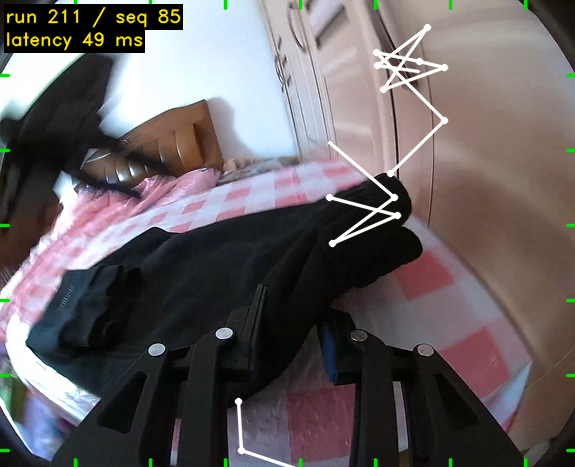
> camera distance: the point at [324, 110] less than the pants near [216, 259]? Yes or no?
No
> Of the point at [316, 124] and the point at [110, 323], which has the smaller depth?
point at [110, 323]
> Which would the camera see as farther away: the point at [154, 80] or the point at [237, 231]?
point at [154, 80]
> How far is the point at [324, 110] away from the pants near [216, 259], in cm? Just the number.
65.1
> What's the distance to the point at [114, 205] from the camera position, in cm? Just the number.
115.9
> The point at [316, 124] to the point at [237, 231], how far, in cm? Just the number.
73.7
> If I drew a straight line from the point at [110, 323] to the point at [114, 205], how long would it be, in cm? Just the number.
144.2
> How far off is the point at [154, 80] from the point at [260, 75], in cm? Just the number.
96.3
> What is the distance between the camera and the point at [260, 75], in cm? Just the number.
144.9
